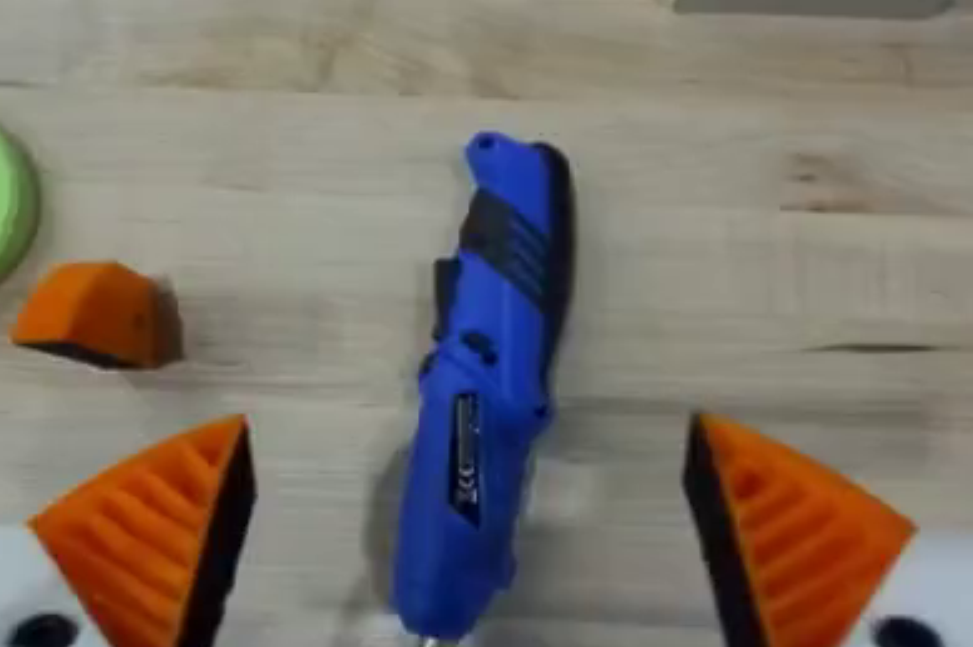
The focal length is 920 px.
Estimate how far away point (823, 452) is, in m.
0.386
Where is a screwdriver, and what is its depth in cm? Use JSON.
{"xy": [487, 379], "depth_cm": 35.4}
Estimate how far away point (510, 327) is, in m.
0.357
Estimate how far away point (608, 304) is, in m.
0.395
